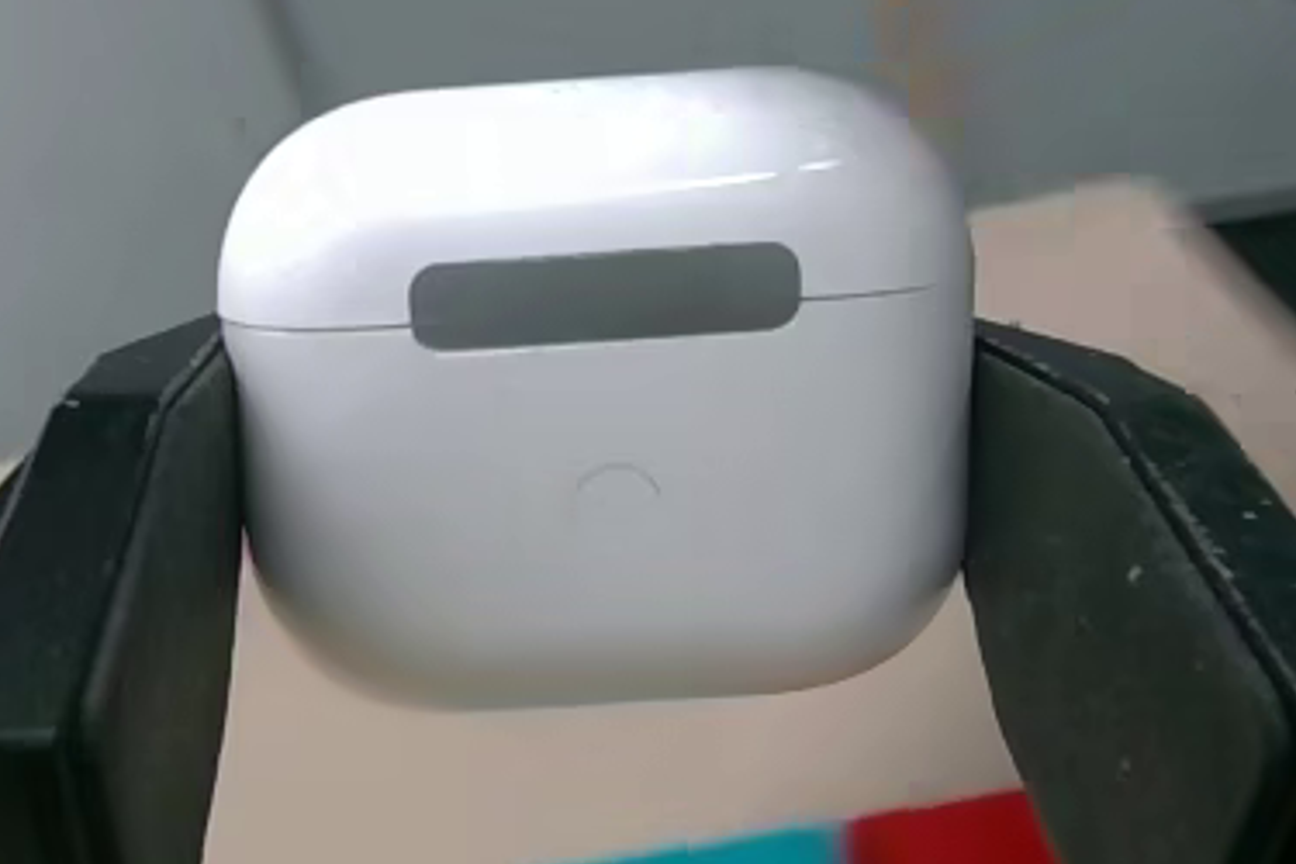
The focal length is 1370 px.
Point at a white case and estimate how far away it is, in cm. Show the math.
Location: (599, 361)
Edges: (243, 414), (970, 366)
Size in pixels = sqrt((970 - 243)^2 + (414 - 366)^2) = 729 px
Physical size ≈ 4.8 cm
Depth = focal length * physical size / size in pixels = 1370 * 4.8 / 729 = 9.0 cm
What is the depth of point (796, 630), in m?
0.090
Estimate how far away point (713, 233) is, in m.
0.087
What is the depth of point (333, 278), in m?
0.088
